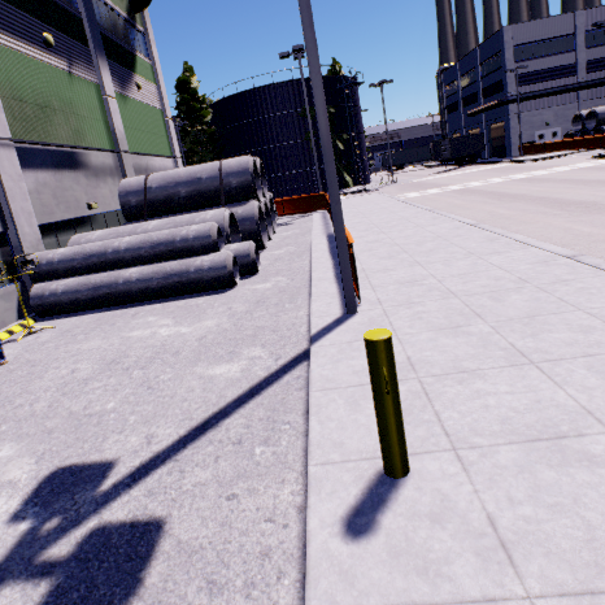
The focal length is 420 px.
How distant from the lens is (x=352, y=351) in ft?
19.2

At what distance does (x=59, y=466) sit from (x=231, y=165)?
13.3 meters

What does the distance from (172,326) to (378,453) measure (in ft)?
19.9

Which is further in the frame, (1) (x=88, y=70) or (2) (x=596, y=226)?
(1) (x=88, y=70)

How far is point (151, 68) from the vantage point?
23799mm

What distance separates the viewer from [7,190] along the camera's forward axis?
1108cm

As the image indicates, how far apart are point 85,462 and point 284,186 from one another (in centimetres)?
4216

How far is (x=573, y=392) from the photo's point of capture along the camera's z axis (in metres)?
4.21

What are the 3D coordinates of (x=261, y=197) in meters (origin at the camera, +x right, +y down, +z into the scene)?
(-1.78, -4.53, 17.34)

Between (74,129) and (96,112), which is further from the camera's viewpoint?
(96,112)

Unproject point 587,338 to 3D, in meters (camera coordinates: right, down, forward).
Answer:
(3.36, 0.39, 5.15)

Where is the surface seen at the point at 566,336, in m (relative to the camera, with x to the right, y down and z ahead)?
(3.19, 0.38, 5.27)

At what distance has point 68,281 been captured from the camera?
36.9ft

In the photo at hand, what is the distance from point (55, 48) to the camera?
14274 mm

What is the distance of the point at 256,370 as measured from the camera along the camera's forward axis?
6107 mm

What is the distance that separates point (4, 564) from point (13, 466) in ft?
5.15

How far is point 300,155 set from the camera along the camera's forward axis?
4323 centimetres

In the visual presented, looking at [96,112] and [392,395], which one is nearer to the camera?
[392,395]

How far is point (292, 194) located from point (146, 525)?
43056 millimetres

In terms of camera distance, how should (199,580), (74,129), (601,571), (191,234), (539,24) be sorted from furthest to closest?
(539,24), (74,129), (191,234), (199,580), (601,571)

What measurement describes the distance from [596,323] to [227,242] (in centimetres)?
1001

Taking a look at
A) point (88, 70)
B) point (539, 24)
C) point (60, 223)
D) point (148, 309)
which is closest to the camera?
point (148, 309)

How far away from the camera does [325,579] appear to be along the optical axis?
281cm
